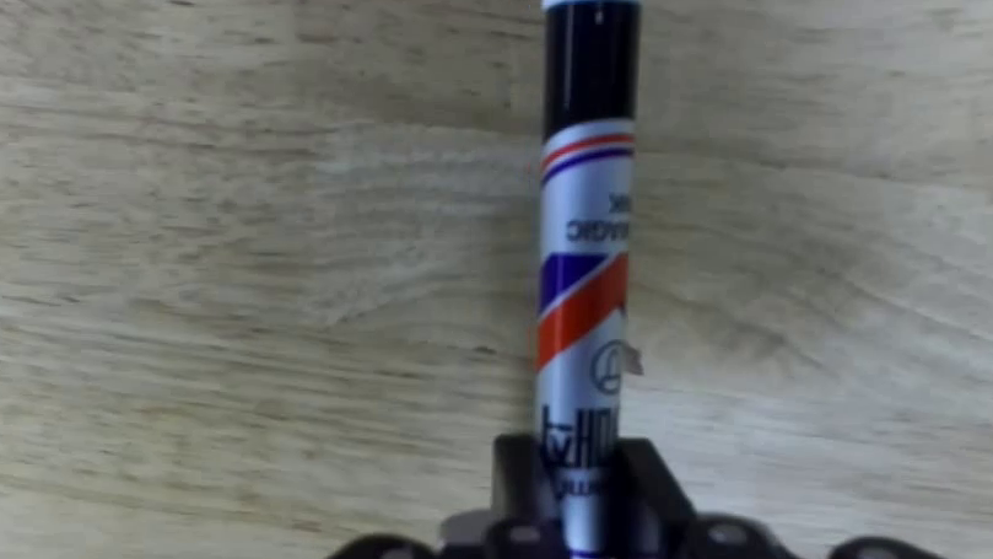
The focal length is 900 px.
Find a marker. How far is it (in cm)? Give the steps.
Pixel: (594, 3)
Edges: (540, 276), (627, 277)
Apparent size = √((627 - 540)² + (277 - 276)²) = 87 px
Actual size ≈ 1.5 cm
Depth = focal length × actual size / apparent size = 900 × 1.5 / 87 = 15.5 cm
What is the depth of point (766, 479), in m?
0.217
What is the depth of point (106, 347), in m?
0.236
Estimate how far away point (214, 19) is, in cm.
20.4
